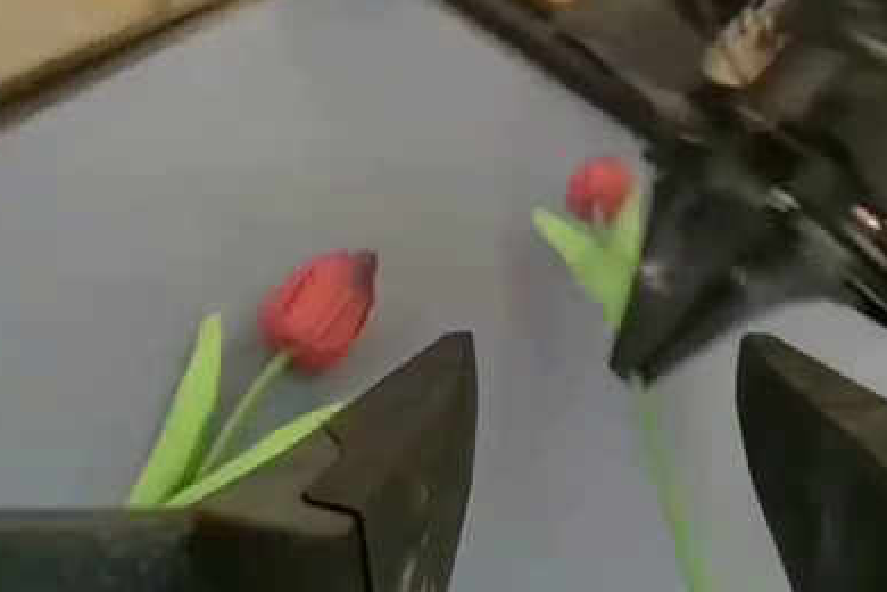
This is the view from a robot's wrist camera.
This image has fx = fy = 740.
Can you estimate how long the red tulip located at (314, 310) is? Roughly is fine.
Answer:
48 mm
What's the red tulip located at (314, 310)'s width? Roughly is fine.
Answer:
33 mm
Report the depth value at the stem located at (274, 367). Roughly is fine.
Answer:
265 mm
